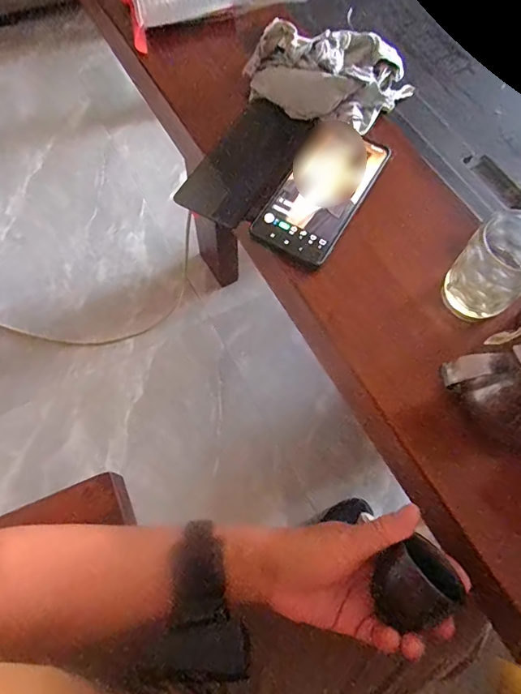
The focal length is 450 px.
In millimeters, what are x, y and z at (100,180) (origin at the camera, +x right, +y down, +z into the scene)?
(-449, -467, 1261)

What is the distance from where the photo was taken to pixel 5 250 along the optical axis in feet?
3.861

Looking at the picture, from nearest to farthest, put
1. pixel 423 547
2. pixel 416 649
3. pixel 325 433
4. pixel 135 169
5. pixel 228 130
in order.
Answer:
1. pixel 416 649
2. pixel 423 547
3. pixel 228 130
4. pixel 325 433
5. pixel 135 169

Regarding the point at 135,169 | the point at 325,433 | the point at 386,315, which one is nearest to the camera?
the point at 386,315

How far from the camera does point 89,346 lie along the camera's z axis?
1.081 meters

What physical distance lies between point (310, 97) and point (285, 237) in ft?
0.507

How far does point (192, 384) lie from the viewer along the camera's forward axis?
1.076 meters

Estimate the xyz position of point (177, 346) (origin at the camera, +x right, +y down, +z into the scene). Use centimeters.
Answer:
(-20.2, -0.1, 109.4)

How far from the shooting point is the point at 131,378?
1.063 m

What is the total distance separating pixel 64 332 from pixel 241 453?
1.715 ft

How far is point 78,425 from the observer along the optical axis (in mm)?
1016

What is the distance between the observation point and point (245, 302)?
1117 millimetres

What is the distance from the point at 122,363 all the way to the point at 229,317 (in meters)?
0.279

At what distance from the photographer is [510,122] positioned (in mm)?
502

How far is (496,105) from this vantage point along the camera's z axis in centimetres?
51.0

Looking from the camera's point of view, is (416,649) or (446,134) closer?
(416,649)

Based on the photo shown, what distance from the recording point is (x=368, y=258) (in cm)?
42.0

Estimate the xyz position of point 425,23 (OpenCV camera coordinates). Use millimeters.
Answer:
(204, -399, 555)

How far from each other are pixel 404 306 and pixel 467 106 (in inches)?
10.65

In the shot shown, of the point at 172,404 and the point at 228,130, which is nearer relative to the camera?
the point at 228,130

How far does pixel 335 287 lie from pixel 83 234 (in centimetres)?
99.3

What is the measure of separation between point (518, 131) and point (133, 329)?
871 millimetres
